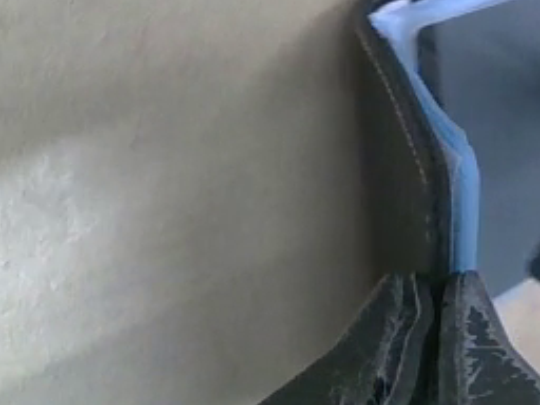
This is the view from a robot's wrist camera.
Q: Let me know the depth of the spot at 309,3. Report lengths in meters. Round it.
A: Roughly 0.21 meters from the viewpoint.
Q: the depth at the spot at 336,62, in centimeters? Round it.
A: I'd estimate 22 centimeters.
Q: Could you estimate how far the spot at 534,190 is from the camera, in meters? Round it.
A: The depth is 0.24 meters.
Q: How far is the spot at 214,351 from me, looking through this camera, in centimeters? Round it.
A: Maybe 22 centimeters.
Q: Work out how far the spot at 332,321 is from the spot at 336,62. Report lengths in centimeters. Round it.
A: The distance is about 7 centimeters.
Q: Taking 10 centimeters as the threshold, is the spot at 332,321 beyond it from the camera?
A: yes
